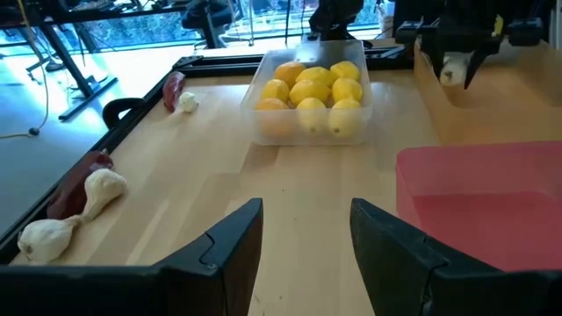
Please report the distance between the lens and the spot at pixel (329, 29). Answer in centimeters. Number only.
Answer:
55
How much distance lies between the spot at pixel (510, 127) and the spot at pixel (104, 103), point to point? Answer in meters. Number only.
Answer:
3.05
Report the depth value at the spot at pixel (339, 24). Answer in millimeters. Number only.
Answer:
553
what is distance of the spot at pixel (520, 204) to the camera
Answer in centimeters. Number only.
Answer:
31
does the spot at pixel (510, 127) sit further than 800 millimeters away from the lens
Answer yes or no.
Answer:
no
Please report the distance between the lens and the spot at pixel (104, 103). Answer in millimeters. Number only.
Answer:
2636
